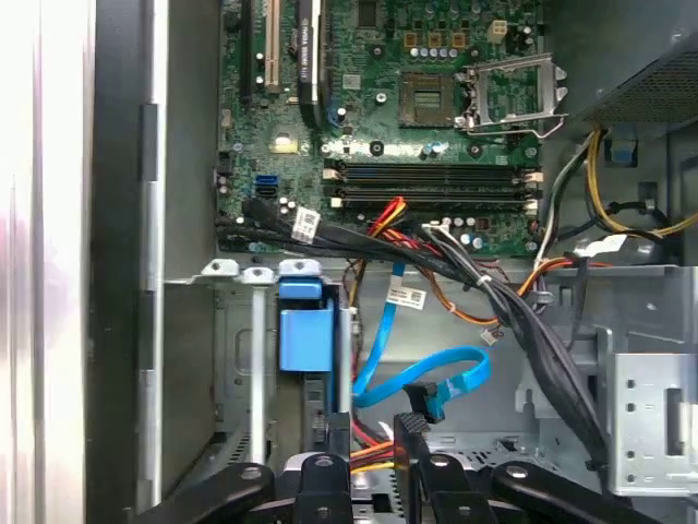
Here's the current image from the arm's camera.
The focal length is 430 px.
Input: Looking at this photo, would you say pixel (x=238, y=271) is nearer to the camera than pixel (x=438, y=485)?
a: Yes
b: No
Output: b
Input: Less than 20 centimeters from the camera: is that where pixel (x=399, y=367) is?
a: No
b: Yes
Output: a
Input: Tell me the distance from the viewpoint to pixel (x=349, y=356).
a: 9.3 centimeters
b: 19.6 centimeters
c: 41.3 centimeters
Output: b
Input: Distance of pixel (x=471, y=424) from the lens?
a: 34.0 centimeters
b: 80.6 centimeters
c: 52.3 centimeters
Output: a
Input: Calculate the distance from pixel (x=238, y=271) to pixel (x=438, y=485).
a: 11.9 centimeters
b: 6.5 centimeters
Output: a
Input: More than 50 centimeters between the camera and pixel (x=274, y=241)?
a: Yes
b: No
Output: b
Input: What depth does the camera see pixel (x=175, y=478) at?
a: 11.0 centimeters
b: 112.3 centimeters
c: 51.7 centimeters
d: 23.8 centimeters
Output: d
